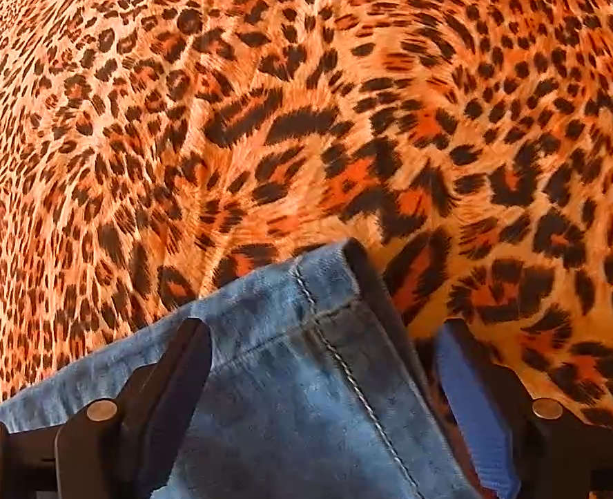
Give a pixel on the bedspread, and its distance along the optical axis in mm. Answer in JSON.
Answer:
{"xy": [379, 16], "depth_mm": 149}

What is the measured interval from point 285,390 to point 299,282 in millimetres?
33

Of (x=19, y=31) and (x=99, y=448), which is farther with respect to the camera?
(x=19, y=31)

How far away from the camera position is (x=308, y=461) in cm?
11.6

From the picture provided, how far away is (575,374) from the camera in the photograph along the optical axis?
10.5cm

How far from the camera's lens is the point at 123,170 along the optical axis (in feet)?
0.559

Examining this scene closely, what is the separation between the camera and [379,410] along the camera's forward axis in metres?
0.114

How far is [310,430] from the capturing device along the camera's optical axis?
11.9 cm

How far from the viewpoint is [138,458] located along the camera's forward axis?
0.068 metres

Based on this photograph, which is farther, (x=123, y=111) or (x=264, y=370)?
(x=123, y=111)

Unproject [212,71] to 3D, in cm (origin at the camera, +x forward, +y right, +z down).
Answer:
(16.7, -4.1, -7.5)

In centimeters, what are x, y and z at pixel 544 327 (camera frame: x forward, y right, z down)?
(11.2, 7.1, 2.5)

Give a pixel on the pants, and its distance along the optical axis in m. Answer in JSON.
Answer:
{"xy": [310, 431], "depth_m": 0.119}

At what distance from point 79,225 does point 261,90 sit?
4.02 inches

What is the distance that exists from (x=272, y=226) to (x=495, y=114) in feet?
0.283

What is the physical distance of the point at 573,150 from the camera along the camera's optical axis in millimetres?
118

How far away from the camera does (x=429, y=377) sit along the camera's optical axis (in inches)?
4.71

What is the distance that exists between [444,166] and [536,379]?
0.241 ft

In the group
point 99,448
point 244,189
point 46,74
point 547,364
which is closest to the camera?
point 99,448
